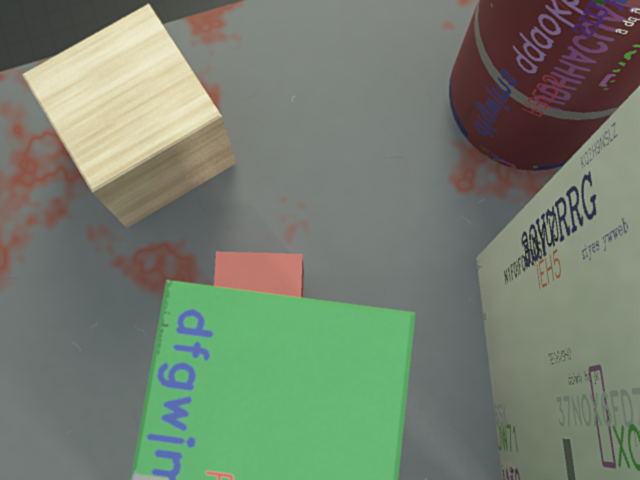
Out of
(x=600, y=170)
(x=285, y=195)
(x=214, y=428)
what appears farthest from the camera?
(x=285, y=195)

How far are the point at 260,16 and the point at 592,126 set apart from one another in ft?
0.484

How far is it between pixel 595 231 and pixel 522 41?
78mm

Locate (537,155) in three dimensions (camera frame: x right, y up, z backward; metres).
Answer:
(0.082, 0.032, -0.297)

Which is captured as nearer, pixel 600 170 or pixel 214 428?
pixel 214 428

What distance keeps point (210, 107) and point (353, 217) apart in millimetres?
77

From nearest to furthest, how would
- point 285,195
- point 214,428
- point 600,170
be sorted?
point 214,428 < point 600,170 < point 285,195

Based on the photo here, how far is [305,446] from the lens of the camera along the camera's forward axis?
12.5cm

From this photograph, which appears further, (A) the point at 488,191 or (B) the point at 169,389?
(A) the point at 488,191

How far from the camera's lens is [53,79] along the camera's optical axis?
274 millimetres

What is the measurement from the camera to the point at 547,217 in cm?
21.7

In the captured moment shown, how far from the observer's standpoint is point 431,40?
0.334m

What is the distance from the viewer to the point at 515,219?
0.250m

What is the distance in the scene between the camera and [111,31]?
0.913 feet

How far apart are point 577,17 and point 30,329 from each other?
0.226 m

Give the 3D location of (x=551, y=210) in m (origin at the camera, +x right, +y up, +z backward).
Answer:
(0.063, 0.008, -0.213)

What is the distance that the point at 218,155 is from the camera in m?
0.302

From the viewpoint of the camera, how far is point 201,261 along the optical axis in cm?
31.1

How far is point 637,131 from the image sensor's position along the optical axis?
15.6 centimetres

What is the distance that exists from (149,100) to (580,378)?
0.168m

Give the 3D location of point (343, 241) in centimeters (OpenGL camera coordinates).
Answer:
(0.9, -0.1, -31.4)

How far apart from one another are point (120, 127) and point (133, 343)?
0.086 meters
